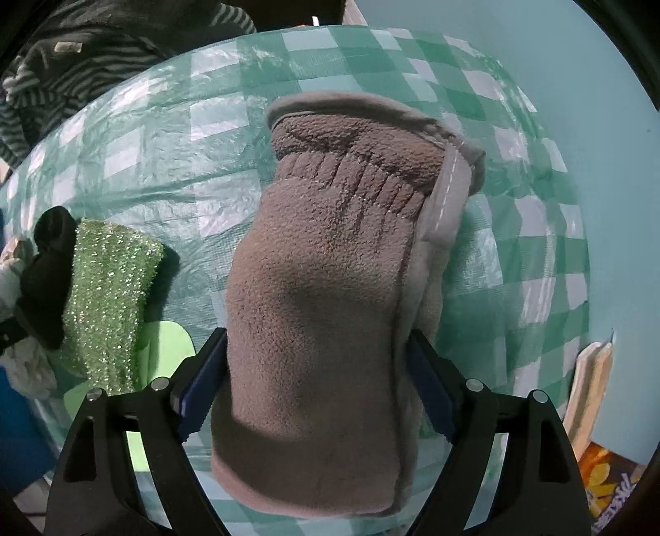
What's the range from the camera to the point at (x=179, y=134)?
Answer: 12.1 cm
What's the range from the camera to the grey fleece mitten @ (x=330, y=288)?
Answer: 8.4 cm
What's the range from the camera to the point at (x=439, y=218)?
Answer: 7.9 cm
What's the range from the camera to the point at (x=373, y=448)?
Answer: 8.1 cm
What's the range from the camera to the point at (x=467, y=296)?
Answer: 12.4 cm
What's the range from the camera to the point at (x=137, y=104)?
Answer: 12.0 cm
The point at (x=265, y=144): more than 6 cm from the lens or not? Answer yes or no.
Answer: Yes
